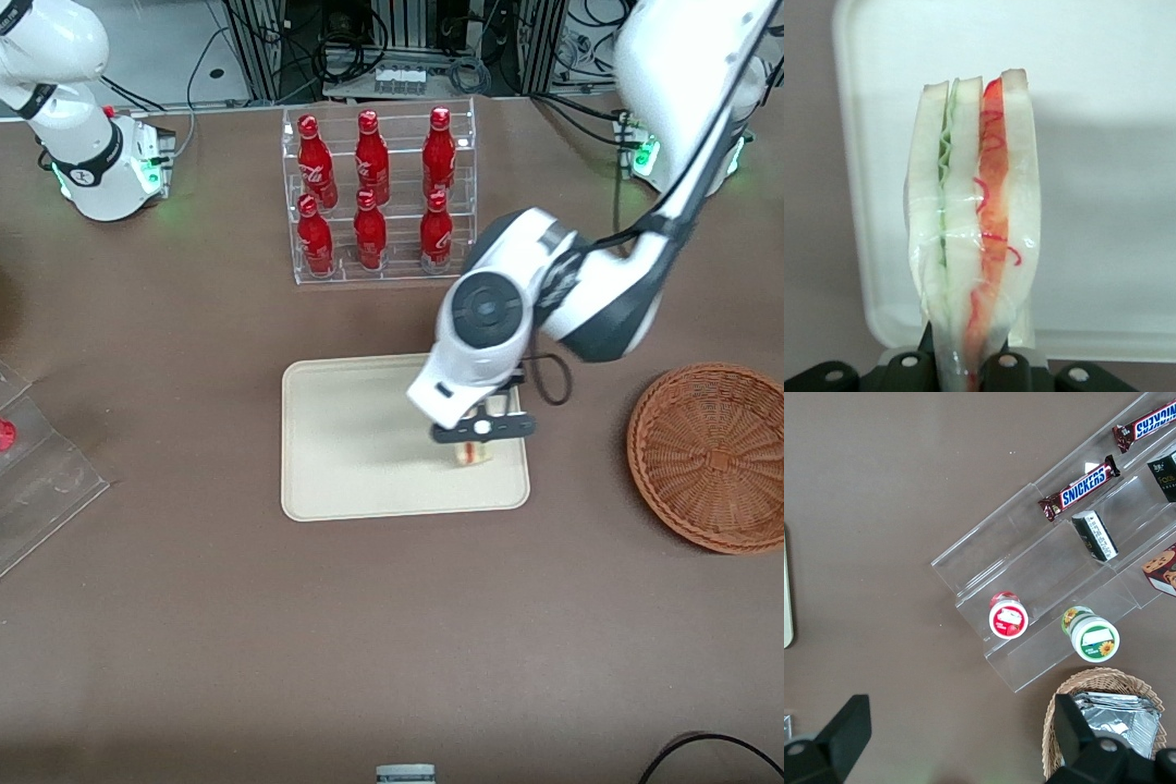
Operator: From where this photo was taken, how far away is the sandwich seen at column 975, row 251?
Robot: 13.4 cm
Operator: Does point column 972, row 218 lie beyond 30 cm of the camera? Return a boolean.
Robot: false
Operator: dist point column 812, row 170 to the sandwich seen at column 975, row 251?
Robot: 20.5 cm
